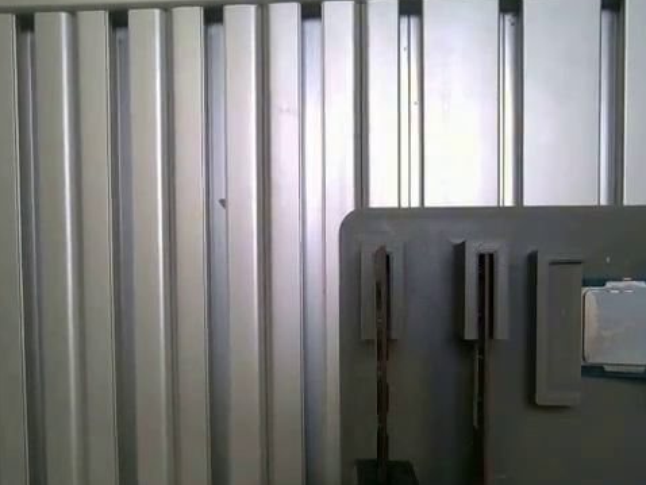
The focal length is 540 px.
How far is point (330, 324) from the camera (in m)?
0.215
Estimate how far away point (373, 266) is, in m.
0.209
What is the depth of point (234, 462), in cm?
22.0
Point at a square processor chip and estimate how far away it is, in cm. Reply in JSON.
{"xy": [633, 314], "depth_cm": 19.4}
